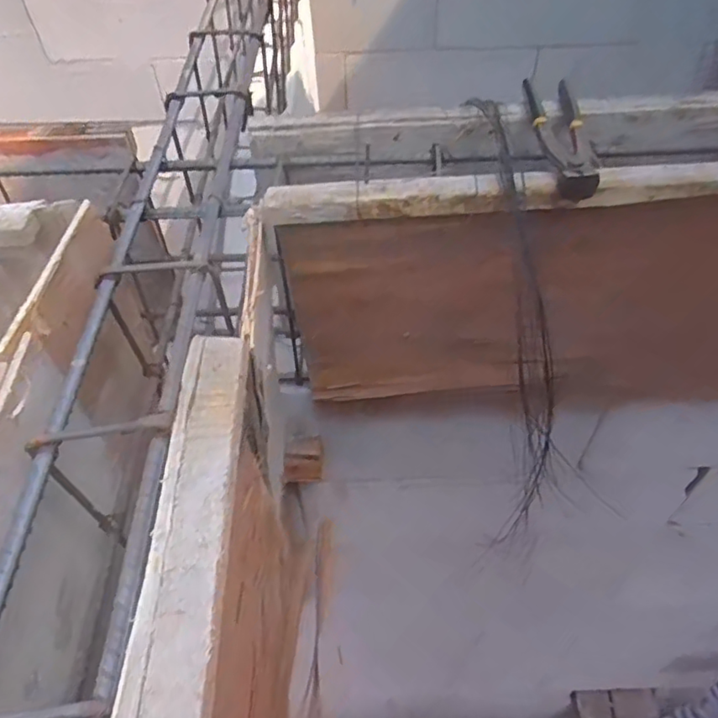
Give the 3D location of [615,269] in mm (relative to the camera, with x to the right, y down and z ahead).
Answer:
(247, -86, 567)

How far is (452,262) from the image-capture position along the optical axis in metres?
0.569

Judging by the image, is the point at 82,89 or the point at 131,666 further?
the point at 82,89

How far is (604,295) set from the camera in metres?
0.600

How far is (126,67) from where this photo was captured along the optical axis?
1.965 m

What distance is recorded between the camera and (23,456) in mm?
357

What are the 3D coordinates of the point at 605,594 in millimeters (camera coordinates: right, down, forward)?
(555, 530, 1308)

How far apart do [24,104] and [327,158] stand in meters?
2.007

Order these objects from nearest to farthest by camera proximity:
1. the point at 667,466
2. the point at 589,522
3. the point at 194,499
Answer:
the point at 194,499
the point at 667,466
the point at 589,522

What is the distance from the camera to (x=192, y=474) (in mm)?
315

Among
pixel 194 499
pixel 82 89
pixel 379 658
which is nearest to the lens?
pixel 194 499

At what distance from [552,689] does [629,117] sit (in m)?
1.985

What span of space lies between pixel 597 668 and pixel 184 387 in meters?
1.922

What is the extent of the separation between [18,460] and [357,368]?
0.357 meters

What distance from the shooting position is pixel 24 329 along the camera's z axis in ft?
1.267

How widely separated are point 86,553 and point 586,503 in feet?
2.602

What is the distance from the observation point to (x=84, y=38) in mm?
1899

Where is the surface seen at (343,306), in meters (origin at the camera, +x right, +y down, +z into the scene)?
(-0.016, -0.054, 0.598)

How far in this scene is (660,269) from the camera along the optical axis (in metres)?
0.579

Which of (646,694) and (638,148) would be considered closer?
(638,148)

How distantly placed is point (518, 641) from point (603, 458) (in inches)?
41.76

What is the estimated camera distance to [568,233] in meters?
0.513

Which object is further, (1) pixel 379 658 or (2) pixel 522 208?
(1) pixel 379 658
